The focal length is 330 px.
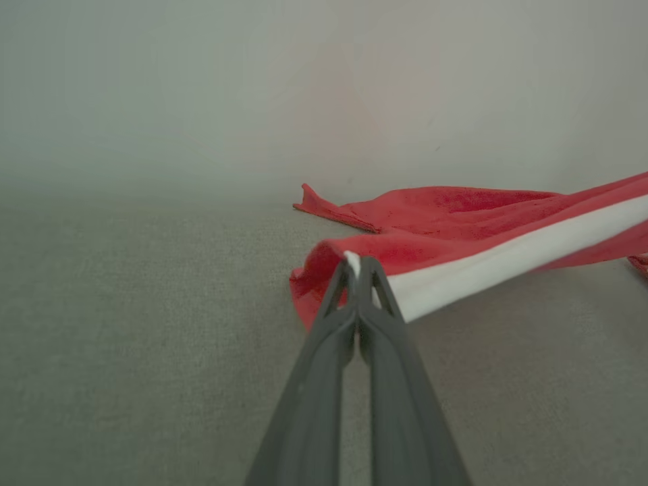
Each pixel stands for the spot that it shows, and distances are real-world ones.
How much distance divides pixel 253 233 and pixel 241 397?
0.124m

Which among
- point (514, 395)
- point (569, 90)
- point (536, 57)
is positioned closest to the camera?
point (514, 395)

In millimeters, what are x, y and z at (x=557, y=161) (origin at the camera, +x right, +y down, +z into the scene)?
(388, -136, 513)

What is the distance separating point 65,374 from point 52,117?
257 mm

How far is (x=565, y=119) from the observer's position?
0.449 meters

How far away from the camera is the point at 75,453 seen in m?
0.139

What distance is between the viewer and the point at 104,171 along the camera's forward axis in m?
0.354

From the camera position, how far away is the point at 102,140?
0.329 m

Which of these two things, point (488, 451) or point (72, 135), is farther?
point (72, 135)

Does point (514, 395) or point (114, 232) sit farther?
point (114, 232)

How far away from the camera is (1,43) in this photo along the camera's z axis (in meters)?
0.254

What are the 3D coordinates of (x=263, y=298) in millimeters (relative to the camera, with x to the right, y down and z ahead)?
(-37, 34, 209)

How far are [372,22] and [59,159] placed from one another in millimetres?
331

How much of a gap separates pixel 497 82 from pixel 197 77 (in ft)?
1.112

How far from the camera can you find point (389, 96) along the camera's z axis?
0.363 metres

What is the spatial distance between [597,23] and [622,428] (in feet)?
1.426

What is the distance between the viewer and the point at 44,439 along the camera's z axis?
14.0 centimetres

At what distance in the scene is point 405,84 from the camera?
35.6cm

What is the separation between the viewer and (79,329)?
0.581ft

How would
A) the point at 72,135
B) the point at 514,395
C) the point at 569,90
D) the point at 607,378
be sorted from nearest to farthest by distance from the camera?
1. the point at 514,395
2. the point at 607,378
3. the point at 72,135
4. the point at 569,90

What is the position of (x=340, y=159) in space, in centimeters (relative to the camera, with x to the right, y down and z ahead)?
(2.0, -10.4, 41.2)

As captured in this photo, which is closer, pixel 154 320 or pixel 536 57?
pixel 154 320

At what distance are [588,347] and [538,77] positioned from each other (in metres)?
0.338
